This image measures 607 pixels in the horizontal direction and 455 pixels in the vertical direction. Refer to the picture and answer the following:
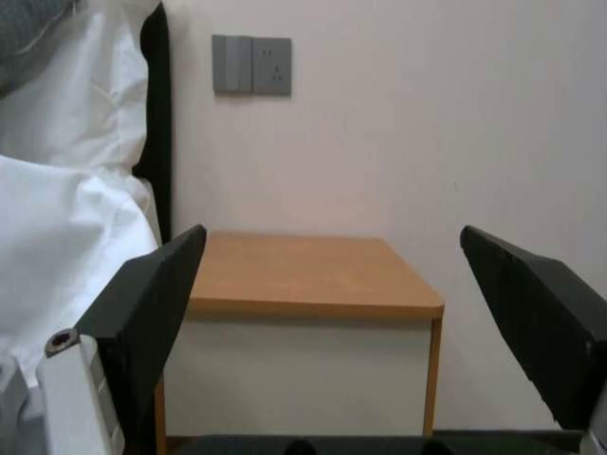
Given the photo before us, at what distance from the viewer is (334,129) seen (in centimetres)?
69.2

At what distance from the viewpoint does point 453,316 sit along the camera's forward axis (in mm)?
755

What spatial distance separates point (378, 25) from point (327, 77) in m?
0.138

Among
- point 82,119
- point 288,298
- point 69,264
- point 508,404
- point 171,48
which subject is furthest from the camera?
point 508,404

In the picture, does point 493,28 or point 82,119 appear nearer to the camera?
point 82,119

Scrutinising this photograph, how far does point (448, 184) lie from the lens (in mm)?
714

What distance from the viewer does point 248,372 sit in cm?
40.0

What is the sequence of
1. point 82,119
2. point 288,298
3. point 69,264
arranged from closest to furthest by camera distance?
point 69,264
point 288,298
point 82,119

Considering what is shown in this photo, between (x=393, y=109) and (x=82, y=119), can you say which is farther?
(x=393, y=109)

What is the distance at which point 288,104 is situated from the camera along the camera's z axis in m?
0.681

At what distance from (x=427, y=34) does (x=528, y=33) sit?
0.742 ft

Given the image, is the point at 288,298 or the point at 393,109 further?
the point at 393,109

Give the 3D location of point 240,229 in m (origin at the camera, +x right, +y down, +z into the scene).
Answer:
(-0.148, 0.004, 0.711)

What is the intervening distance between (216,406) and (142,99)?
418 millimetres

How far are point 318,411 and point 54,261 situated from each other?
34.6 cm

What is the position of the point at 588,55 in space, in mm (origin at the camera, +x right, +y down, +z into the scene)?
(633, -287, 682)

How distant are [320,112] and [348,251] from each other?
247 millimetres

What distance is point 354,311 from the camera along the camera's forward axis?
14.82 inches

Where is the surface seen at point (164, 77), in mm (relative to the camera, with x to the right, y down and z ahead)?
(-293, -234, 638)

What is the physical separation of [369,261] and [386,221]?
7.92 inches

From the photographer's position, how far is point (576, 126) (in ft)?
2.302

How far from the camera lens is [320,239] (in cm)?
68.0

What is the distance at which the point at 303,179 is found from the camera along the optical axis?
2.307 ft
